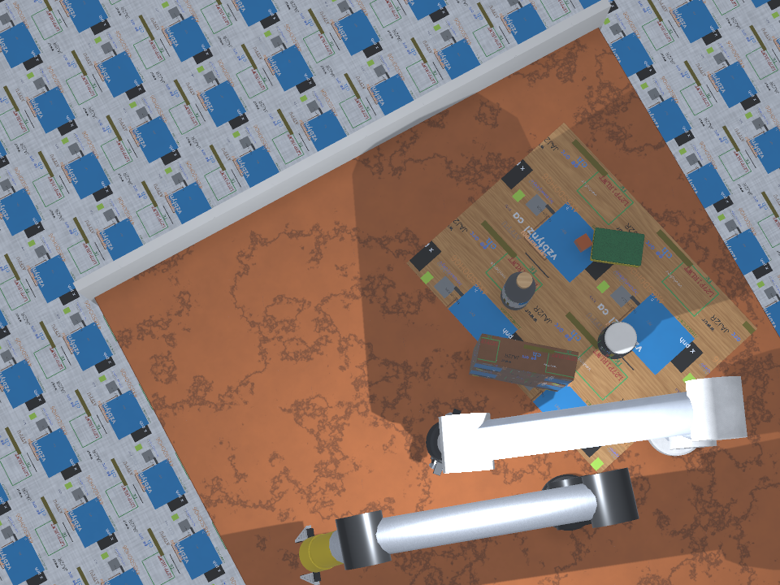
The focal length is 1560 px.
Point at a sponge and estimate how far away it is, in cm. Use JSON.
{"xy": [617, 247], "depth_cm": 319.8}
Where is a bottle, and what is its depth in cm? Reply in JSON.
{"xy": [517, 291], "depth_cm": 303.9}
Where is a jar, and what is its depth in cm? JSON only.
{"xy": [617, 340], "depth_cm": 309.6}
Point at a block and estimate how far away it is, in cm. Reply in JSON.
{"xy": [583, 242], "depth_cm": 320.2}
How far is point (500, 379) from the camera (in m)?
3.169
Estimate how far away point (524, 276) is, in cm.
298.6
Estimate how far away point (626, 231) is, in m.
3.203
